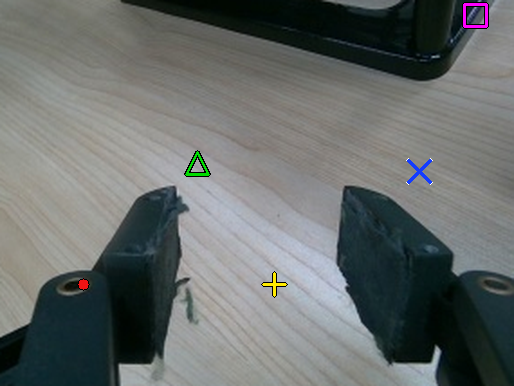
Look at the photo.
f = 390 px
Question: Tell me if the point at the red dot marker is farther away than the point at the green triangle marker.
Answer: no

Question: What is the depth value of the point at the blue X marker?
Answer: Estimated at 18.3 centimetres.

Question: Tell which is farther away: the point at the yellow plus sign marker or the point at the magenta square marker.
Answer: the point at the magenta square marker

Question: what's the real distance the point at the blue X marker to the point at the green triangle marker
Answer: ~11.3 centimetres

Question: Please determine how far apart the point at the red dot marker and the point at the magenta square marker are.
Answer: Best guess: 22.1 centimetres.

